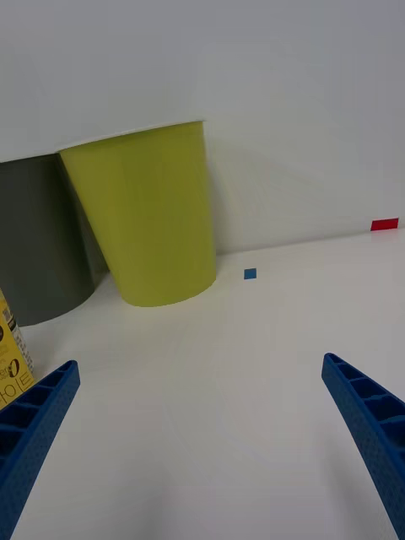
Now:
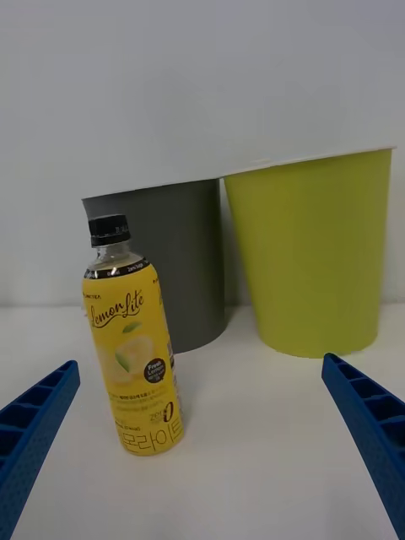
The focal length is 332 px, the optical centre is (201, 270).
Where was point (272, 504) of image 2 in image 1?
[98, 418]
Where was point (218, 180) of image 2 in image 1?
[58, 154]
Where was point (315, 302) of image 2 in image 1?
[153, 258]
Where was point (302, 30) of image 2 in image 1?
[123, 6]
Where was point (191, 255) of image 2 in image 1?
[41, 228]
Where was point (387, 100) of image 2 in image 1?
[205, 77]
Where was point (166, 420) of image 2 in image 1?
[13, 375]
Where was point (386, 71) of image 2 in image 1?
[200, 50]
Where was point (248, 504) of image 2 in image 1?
[80, 422]
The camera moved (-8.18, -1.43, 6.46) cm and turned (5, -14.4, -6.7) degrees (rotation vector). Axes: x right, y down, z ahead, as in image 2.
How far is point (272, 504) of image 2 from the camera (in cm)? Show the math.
Match in image 1: (98, 418)
Lens distortion: small
Without the rotation = (98, 418) rotated by (-5, 14.4, 6.7) degrees = (164, 437)
Disparity in x = 164 - 272 = -108 px
Pixels from centre = 164 - 201 = -37 px
Depth = (focal length * move right - pixels from centre * move ahead) / disparity = (332 * (-8.18) - (-37) * 6.46) / (-108) = (-2715.76 - (-239.02)) / (-108) = -2476.74 / (-108) = 22.9 cm
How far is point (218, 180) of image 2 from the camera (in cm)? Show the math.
Match in image 1: (58, 154)
Lens distortion: small
Without the rotation = (58, 154) rotated by (-5, 14.4, 6.7) degrees = (162, 182)
Disparity in x = 162 - 218 = -56 px
Pixels from centre = 162 - 201 = -39 px
Depth = (focal length * move right - pixels from centre * move ahead) / disparity = (332 * (-8.18) - (-39) * 6.46) / (-56) = (-2715.76 - (-251.94)) / (-56) = -2463.82 / (-56) = 44.0 cm
